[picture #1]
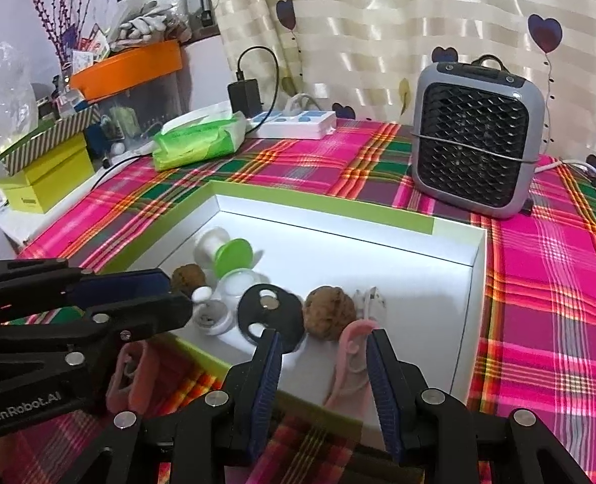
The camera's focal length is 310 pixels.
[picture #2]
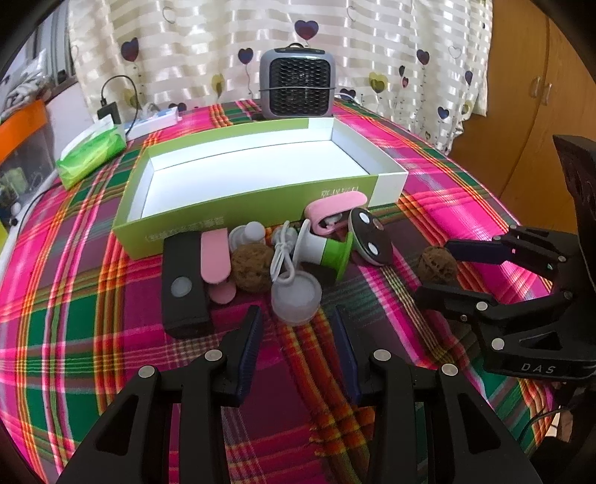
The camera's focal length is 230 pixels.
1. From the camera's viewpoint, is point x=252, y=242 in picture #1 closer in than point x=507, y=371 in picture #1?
No
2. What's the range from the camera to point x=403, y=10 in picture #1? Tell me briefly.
About 0.367 meters from the camera.
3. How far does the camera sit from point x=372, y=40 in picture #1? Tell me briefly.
Its depth is about 0.423 meters.
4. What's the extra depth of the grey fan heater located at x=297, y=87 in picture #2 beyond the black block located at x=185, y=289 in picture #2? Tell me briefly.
About 0.168 meters.
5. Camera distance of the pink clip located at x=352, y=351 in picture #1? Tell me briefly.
Roughly 0.140 meters.
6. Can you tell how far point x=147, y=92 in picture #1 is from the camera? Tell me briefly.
Depth: 0.566 meters.
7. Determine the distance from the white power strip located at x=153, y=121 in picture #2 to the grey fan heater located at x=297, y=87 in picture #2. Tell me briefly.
It's about 0.285 meters.
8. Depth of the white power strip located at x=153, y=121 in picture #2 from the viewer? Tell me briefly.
That's 0.326 meters.
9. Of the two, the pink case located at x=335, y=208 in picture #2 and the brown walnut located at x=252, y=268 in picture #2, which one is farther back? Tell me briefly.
The pink case is farther.
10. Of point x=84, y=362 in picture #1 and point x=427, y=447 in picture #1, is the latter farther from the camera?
No
